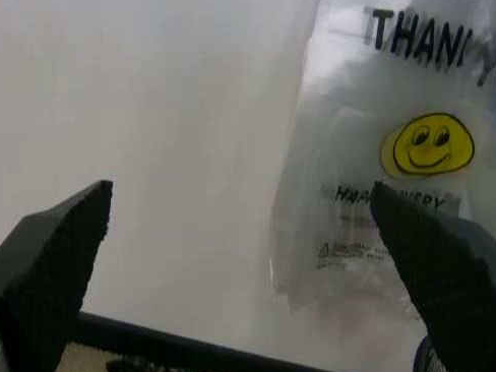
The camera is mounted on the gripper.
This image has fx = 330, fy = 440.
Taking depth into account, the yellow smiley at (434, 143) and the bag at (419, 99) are 5.5 cm apart.
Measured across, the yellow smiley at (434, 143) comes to 6.5 cm.
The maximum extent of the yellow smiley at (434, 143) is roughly 11.1 cm.
